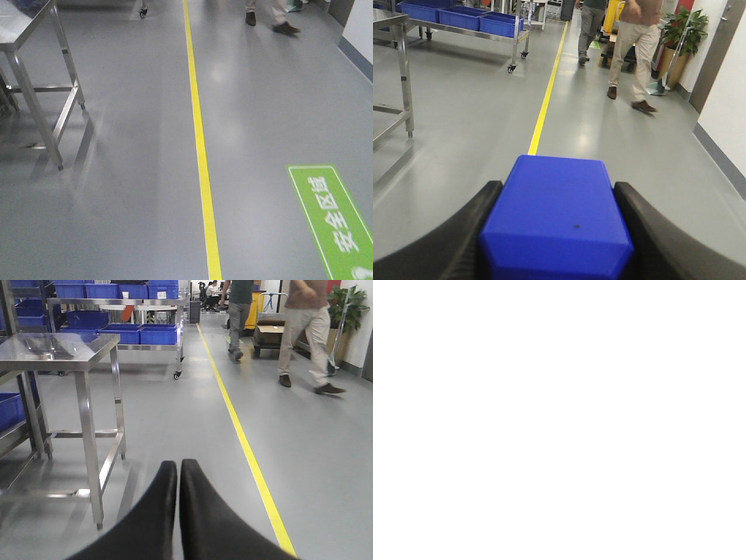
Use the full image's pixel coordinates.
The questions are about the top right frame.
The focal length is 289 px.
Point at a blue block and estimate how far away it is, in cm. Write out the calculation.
Location: (556, 224)
Edge pixels: (488, 217), (622, 217)
Span in the image = 622 − 488 = 134 px
Actual span ≈ 4.3 cm
Depth = focal length × actual span / span in the image = 289 × 4.3 / 134 = 9.3 cm
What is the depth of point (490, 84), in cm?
299.0
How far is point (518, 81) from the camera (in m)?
3.20
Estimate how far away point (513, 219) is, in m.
0.09
